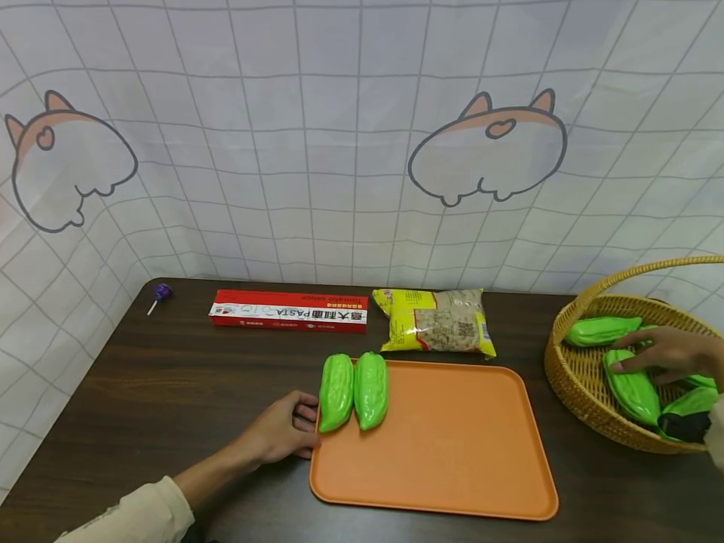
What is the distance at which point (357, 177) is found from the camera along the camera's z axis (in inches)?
21.49

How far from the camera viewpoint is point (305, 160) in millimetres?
527

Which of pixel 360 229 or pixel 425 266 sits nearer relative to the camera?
pixel 360 229

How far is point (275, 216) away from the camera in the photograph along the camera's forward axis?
2.007 ft

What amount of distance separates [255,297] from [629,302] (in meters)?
0.634

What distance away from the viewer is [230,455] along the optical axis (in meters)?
0.409

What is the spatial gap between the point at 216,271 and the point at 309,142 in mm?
384

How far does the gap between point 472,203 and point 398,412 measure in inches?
14.13

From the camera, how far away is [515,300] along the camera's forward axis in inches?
29.90

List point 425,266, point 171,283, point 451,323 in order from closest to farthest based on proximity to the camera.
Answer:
point 451,323
point 425,266
point 171,283

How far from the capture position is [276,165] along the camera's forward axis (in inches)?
20.78

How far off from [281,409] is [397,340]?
219 mm

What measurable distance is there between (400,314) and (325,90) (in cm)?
38.7

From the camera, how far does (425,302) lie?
649mm

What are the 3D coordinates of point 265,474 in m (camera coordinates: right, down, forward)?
(-0.127, 0.295, 0.484)

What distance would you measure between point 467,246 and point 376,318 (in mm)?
213

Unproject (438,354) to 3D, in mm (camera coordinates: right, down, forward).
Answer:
(127, 154, 637)

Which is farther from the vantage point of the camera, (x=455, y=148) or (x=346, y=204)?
(x=346, y=204)

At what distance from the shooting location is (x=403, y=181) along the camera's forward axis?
1.808ft

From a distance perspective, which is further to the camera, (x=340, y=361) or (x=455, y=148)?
(x=340, y=361)

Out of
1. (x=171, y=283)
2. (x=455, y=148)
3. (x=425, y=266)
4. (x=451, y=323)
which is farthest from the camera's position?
(x=171, y=283)

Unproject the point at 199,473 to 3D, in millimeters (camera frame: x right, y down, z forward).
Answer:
(-171, 237, 386)

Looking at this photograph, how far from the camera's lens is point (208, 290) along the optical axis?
2.469 ft
